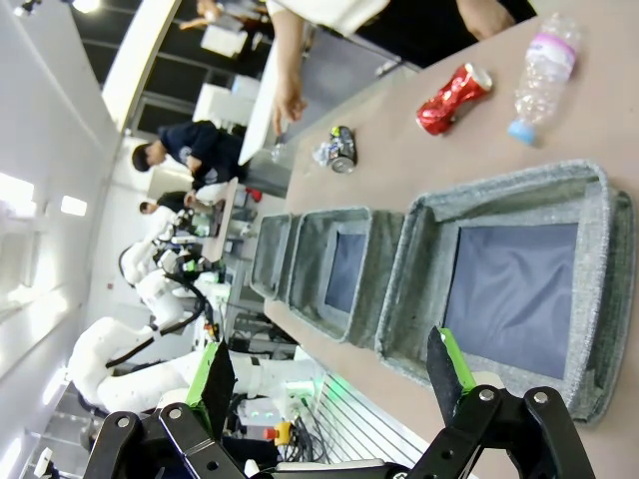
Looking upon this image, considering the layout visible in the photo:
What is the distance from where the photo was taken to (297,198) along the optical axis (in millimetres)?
1127

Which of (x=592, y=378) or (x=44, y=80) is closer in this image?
(x=592, y=378)

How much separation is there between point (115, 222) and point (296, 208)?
5.094 m

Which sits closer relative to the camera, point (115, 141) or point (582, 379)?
point (582, 379)

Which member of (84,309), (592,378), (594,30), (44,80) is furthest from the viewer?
(84,309)

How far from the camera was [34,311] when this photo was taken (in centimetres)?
289.5

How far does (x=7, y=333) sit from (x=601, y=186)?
365.0 cm

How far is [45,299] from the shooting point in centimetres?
320.3

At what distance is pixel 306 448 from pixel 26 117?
2.992 m

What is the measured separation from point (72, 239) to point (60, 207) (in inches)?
28.11

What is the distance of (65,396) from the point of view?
3.368 meters

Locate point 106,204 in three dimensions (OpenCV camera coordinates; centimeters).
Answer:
(-335.3, -72.4, 510.2)

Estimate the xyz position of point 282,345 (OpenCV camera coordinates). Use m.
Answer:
(-0.262, 0.719, 2.648)

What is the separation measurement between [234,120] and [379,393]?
399.9 cm

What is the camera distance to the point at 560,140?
33.3 centimetres

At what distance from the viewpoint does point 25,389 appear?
8.574 ft

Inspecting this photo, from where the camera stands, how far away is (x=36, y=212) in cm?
269.8

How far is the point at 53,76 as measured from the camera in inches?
90.26

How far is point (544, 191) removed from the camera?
298 millimetres

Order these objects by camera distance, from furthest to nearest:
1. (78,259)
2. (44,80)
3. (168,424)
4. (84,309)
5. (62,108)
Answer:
(84,309) → (78,259) → (62,108) → (44,80) → (168,424)

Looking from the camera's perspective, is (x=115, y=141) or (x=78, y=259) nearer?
(x=78, y=259)

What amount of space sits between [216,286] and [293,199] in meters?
1.542

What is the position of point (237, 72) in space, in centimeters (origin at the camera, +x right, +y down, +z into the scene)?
(-125.1, -277.2, 514.5)
